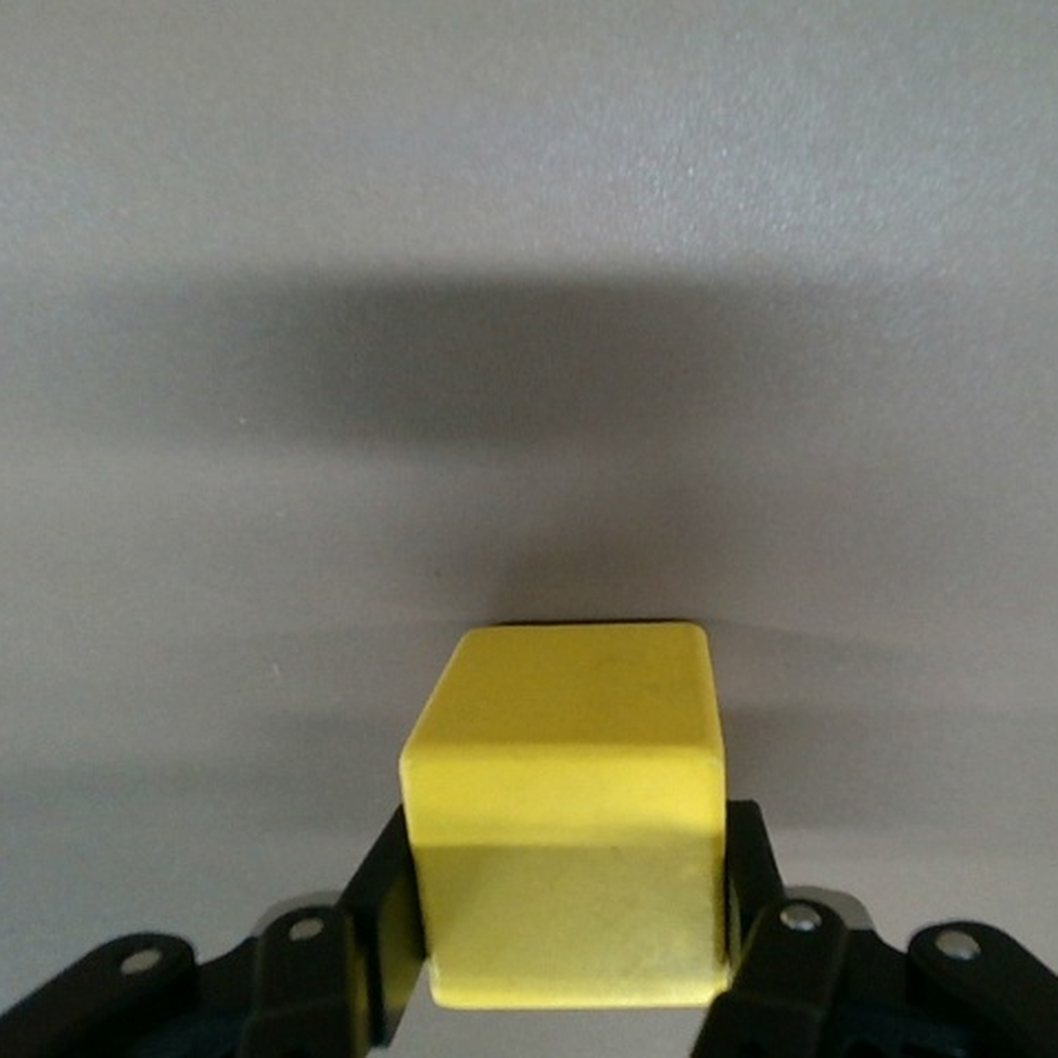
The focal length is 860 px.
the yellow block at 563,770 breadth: 0.049m
